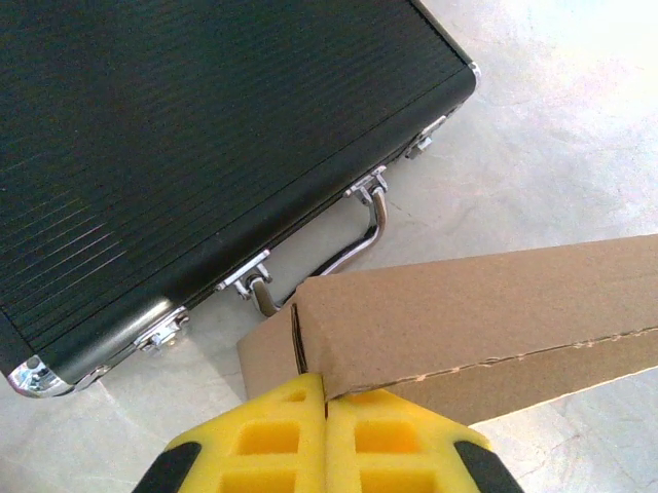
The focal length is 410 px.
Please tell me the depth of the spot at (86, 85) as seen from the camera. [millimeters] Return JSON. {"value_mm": 180}
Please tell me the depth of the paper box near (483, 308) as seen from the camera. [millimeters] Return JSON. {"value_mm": 98}
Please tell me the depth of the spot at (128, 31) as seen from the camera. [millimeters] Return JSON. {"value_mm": 193}
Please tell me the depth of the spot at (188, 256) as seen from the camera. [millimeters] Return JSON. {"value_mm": 172}
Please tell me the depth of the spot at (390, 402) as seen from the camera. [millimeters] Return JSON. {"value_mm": 76}
